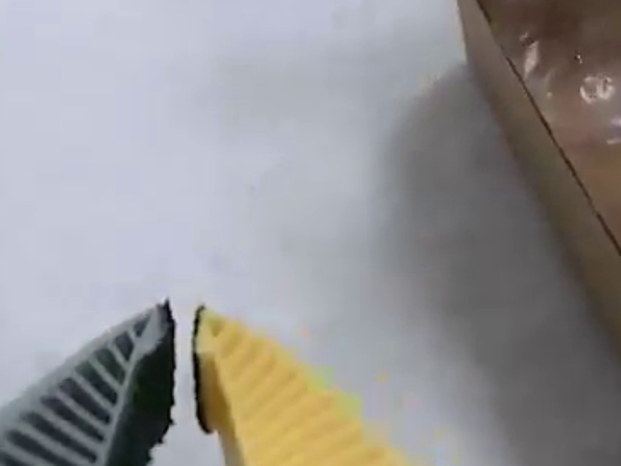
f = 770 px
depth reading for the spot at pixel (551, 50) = 20.0 cm.
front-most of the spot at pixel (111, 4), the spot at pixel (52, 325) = The spot at pixel (52, 325).
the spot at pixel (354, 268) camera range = 18.4 cm.
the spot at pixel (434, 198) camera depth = 18.8 cm.
